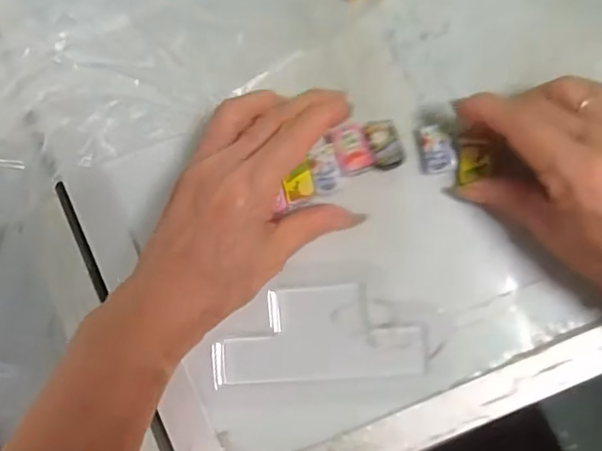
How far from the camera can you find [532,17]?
321 mm

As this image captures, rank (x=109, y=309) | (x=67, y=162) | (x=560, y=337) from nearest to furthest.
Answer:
1. (x=109, y=309)
2. (x=560, y=337)
3. (x=67, y=162)

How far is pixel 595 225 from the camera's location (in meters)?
0.253

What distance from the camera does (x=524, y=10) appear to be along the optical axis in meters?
0.322

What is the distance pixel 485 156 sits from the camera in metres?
0.311

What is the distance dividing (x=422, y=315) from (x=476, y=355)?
3.6 cm

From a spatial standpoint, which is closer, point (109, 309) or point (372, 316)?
point (109, 309)

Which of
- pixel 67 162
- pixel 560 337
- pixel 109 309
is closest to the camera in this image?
pixel 109 309

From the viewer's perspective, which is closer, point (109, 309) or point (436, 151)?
point (109, 309)

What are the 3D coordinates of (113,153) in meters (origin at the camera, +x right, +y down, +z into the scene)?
(-0.106, -0.041, 0.339)

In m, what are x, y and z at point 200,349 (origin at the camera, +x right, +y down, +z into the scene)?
(-0.056, 0.070, 0.329)

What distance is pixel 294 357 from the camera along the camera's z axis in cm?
32.8

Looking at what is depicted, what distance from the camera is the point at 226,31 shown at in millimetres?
336

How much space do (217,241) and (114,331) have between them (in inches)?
2.40

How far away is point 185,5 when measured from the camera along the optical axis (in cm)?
33.9

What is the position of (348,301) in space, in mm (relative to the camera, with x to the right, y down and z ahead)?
(27, 43, 327)

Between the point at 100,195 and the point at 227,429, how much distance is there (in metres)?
0.151

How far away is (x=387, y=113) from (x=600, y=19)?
0.130m

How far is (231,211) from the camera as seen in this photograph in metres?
0.263

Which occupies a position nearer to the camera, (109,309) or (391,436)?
(109,309)

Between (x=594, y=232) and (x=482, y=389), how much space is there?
10.7 centimetres

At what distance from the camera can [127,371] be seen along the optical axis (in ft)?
0.837

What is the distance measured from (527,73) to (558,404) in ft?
2.822
